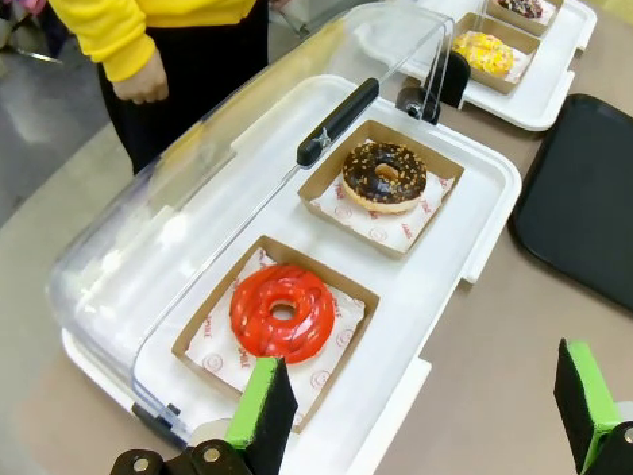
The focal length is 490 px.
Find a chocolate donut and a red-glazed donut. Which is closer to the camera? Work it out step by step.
Chocolate donut: pixel (383, 176), depth ≈ 52.4 cm
Red-glazed donut: pixel (297, 338), depth ≈ 39.3 cm
Compare the depths: 39.3 < 52.4
Answer: red-glazed donut
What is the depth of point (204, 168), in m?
0.307
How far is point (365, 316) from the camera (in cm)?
44.2
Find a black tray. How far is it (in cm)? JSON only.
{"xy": [609, 212], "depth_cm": 58.6}
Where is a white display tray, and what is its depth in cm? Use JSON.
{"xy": [329, 459], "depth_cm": 36.6}
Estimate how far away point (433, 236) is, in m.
0.518
